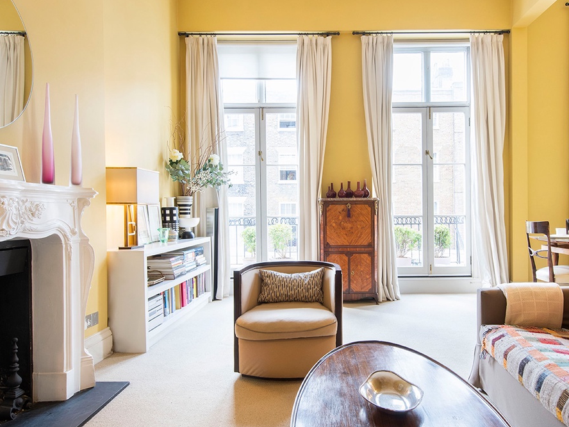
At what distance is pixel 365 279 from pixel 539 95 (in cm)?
302

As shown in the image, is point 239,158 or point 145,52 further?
point 239,158

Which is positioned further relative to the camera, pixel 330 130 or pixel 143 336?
pixel 330 130

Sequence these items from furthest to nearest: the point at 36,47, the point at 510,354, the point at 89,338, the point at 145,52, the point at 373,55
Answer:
the point at 373,55 → the point at 145,52 → the point at 89,338 → the point at 36,47 → the point at 510,354

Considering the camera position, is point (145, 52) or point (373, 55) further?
point (373, 55)

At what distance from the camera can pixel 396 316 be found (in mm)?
4348

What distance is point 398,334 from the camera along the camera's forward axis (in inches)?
146

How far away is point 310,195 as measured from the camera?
5.33m

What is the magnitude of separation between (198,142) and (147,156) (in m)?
1.06

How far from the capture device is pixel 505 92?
5.21m

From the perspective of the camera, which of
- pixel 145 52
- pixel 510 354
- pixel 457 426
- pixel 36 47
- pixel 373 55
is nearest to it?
pixel 457 426

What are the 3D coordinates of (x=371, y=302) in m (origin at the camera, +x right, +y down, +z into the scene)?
(1.01, 1.03, 5.06)

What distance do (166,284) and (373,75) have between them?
3334 millimetres

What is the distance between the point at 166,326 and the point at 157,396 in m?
1.29

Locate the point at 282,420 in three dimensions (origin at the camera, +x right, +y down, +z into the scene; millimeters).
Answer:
(-3, 1071, 2308)

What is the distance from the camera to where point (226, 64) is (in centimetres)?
565

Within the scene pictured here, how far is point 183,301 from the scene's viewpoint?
445cm

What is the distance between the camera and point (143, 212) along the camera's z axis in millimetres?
4081

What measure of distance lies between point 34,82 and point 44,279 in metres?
1.11

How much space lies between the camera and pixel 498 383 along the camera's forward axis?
208 centimetres

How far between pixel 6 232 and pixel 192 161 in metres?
3.24

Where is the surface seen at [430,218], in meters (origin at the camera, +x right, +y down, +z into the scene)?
(1.83, 0.07, 5.47)

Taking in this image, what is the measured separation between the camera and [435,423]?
1312 millimetres
